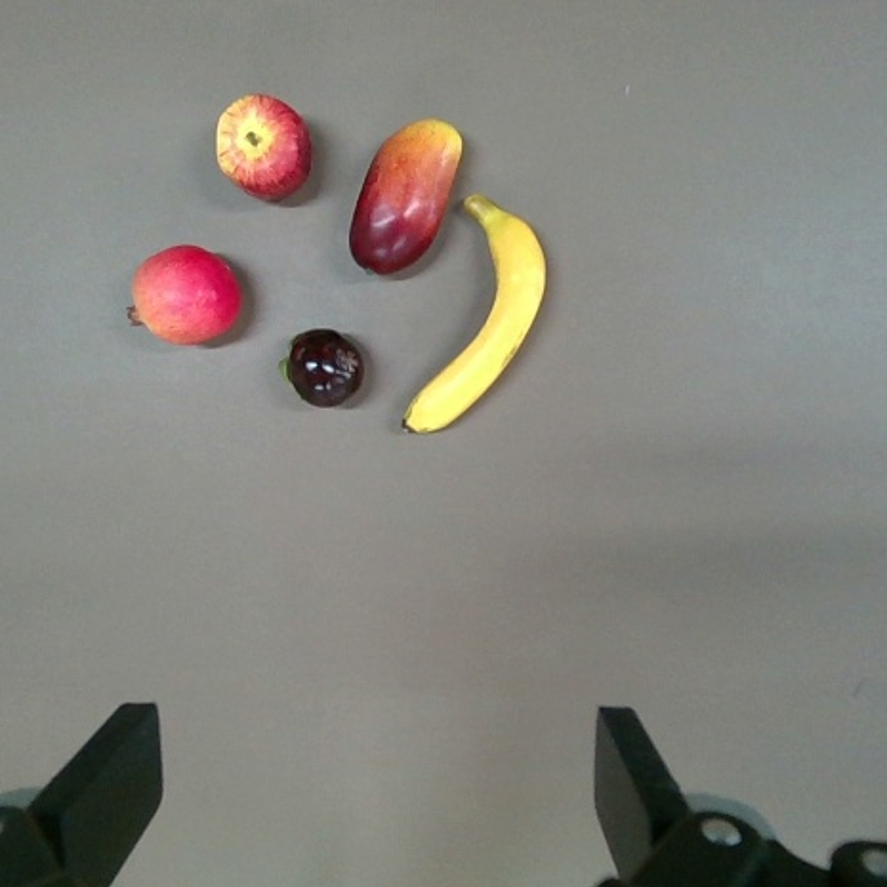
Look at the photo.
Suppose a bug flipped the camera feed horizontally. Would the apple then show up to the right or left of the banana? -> right
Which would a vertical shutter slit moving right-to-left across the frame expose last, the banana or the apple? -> the apple
